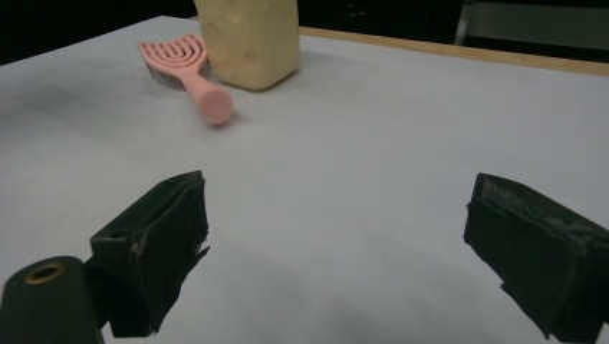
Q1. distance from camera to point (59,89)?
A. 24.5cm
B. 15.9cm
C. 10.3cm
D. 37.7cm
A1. D. 37.7cm

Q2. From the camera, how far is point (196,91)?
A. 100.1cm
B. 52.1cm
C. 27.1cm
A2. C. 27.1cm

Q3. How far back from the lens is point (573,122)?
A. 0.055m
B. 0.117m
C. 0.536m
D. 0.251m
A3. D. 0.251m

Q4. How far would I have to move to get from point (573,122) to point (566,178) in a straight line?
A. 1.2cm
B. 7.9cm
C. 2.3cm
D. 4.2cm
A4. B. 7.9cm

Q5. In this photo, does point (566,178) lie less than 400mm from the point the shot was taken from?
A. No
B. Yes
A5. B. Yes

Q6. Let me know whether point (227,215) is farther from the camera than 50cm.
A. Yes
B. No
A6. B. No

